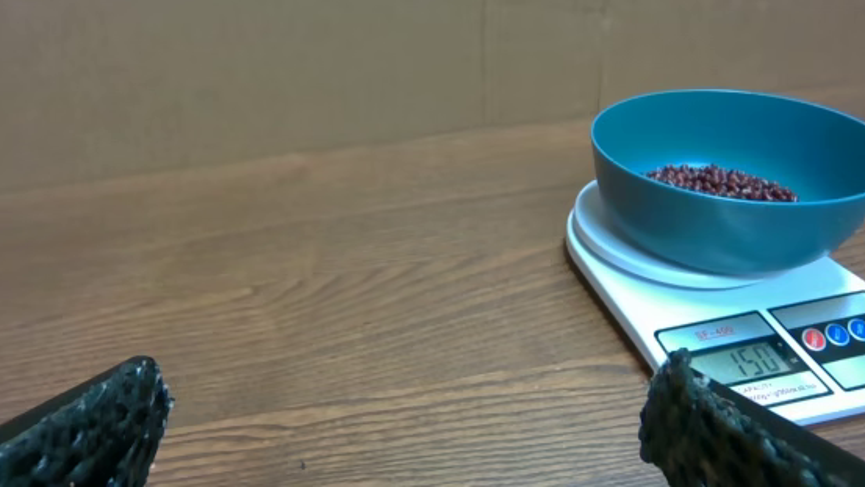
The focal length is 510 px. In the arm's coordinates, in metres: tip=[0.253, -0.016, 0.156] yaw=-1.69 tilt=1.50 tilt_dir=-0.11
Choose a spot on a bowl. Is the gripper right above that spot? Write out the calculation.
Bowl: at (746, 179)
Where the gripper would land: below the picture
Error right in the picture ≈ 0.231 m
Error up in the picture ≈ 0.258 m
Picture right, in the arm's axes = (cos(yaw), sin(yaw)) = (cos(-1.69), sin(-1.69)) = (-0.119, -0.993)
Picture up, in the arm's axes = (-sin(yaw), cos(yaw)) = (0.993, -0.119)
Move = error right × picture right + error up × picture up = 0.231 × (-0.119, -0.993) + 0.258 × (0.993, -0.119) = (0.229, -0.260) m
New position = tip + move = (0.253, -0.016) + (0.229, -0.260) = (0.482, -0.276) m
Length of the move = √(0.229² + (-0.260)²) = 0.346 m
Lined up (within 0.02 m)? 0.346 ≥ 0.02, so no
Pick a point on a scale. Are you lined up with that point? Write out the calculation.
Scale: at (789, 354)
Where the gripper would land: below the picture
Error right in the picture ≈ 0.193 m
Error up in the picture ≈ 0.131 m
Picture right, in the arm's axes = (cos(yaw), sin(yaw)) = (cos(-1.69), sin(-1.69)) = (-0.119, -0.993)
Picture up, in the arm's axes = (-sin(yaw), cos(yaw)) = (0.993, -0.119)
Move = error right × picture right + error up × picture up = 0.193 × (-0.119, -0.993) + 0.131 × (0.993, -0.119) = (0.107, -0.207) m
New position = tip + move = (0.253, -0.016) + (0.107, -0.207) = (0.360, -0.223) m
Length of the move = √(0.107² + (-0.207)²) = 0.233 m
Lined up (within 0.02 m)? 0.233 ≥ 0.02, so no
